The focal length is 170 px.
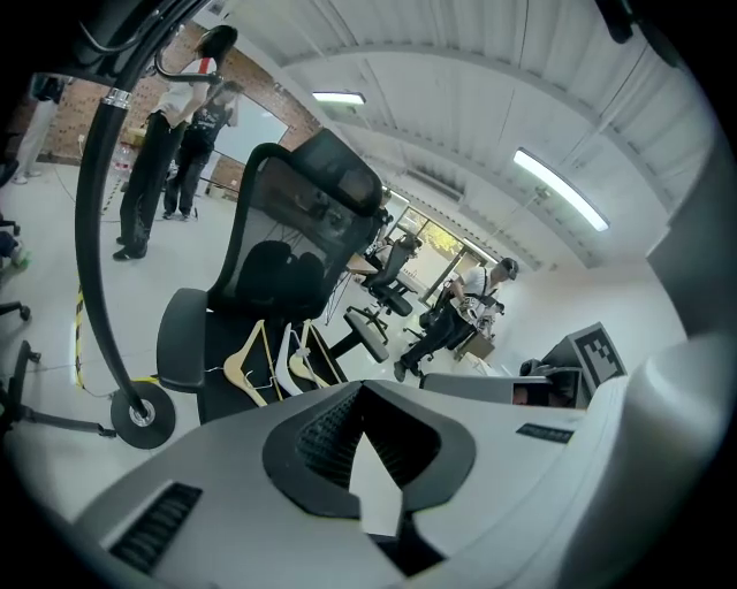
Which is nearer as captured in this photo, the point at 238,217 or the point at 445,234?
the point at 238,217

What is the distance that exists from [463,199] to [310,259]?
164.50 inches

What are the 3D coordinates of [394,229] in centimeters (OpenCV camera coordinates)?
(86.8, -184.4, 504.0)

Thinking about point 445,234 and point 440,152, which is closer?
point 440,152

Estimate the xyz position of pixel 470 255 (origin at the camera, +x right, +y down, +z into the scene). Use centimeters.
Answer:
(307.2, -101.7, 460.7)

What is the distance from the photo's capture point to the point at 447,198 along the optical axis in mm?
3460

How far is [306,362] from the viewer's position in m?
0.586

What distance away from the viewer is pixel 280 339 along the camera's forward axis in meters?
0.619

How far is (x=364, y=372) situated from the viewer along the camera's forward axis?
167.7 cm

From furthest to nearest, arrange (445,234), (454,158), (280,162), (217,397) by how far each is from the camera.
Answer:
(445,234), (454,158), (280,162), (217,397)

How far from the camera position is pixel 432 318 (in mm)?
2558

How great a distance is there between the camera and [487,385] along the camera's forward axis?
103 mm

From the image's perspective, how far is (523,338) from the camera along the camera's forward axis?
292.6 centimetres

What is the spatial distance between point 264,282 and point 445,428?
64.6 cm

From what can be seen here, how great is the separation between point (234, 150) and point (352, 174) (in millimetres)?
2681

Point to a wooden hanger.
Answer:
(245, 364)

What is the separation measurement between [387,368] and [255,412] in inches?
81.52

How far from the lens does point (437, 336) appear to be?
1.933 m
